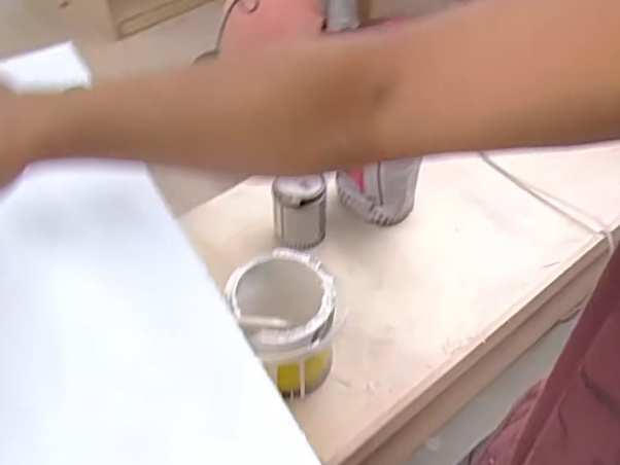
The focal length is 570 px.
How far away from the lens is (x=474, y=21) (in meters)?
0.284

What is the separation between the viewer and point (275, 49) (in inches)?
13.58

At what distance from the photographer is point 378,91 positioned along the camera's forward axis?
32.9cm

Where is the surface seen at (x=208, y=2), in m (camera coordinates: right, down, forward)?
(-0.443, -1.005, 2.509)

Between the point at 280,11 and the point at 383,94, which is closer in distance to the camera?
the point at 383,94

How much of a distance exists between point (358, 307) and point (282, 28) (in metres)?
0.878

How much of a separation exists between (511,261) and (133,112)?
1014 mm

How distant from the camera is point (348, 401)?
955mm

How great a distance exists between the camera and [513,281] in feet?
3.851

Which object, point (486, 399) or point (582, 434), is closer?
point (582, 434)

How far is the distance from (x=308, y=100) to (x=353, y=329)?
2.444 feet

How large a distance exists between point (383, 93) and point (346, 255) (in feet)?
2.758

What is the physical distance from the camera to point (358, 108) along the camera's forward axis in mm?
338

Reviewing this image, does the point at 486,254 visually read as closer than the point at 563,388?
No

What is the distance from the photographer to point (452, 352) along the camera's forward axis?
3.325 ft

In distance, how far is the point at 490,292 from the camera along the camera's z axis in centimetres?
115.3

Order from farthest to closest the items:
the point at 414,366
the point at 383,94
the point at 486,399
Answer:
the point at 486,399, the point at 414,366, the point at 383,94

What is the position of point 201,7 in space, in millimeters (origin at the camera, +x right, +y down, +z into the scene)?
(-478, -989, 2525)

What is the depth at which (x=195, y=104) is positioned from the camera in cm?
35.0

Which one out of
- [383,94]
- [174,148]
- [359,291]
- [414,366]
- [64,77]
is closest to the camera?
[383,94]

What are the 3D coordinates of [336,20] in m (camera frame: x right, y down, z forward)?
(0.074, -0.601, 1.624)

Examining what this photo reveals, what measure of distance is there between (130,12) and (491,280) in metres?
1.861

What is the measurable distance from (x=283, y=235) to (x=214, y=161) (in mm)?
782
